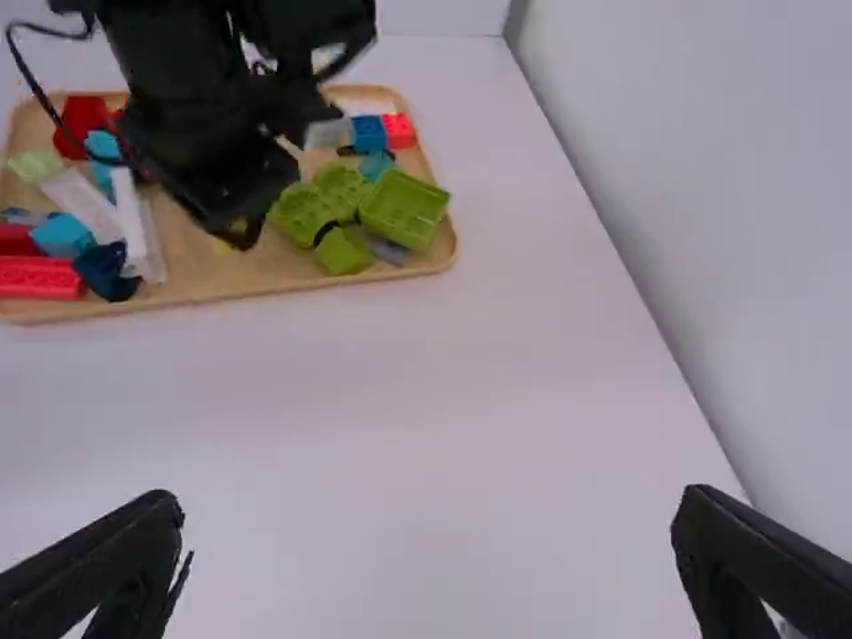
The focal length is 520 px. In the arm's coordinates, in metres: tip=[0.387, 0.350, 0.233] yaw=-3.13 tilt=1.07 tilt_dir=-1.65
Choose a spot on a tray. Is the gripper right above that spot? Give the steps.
Tray: at (208, 272)
Going straight down, the gripper lands at: (358, 635)
Gap right in the image: about -0.144 m
Gap up in the image: about 0.258 m
Image right, in the arm's axes = (cos(yaw), sin(yaw)) = (cos(-3.13), sin(-3.13)) = (-1.000, -0.012)
Image up, in the arm's axes = (-sin(yaw), cos(yaw)) = (0.012, -1.000)
Move = gap right * image right + gap up * image up = -0.144 * (-1.000, -0.012) + 0.258 * (0.012, -1.000) = (0.147, -0.256) m
Goal = tip + move = (0.387, 0.350) + (0.147, -0.256) = (0.534, 0.094) m
Distance to move = sqrt(0.147^2 + (-0.256)^2) = 0.295 m
Lined up (within 0.02 m)? 0.295 >= 0.02, so no
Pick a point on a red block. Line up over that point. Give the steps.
Red block: at (45, 278)
Going straight down, the gripper lands at: (358, 635)
Gap right in the image: about -0.252 m
Gap up in the image: about 0.225 m
Image right, in the arm's axes = (cos(yaw), sin(yaw)) = (cos(-3.13), sin(-3.13)) = (-1.000, -0.012)
Image up, in the arm's axes = (-sin(yaw), cos(yaw)) = (0.012, -1.000)
Move = gap right * image right + gap up * image up = -0.252 * (-1.000, -0.012) + 0.225 * (0.012, -1.000) = (0.255, -0.222) m
Goal = tip + move = (0.387, 0.350) + (0.255, -0.222) = (0.642, 0.128) m
Distance to move = sqrt(0.255^2 + (-0.222)^2) = 0.338 m
Lined up before the move (within 0.02 m)? 0.338 >= 0.02, so no
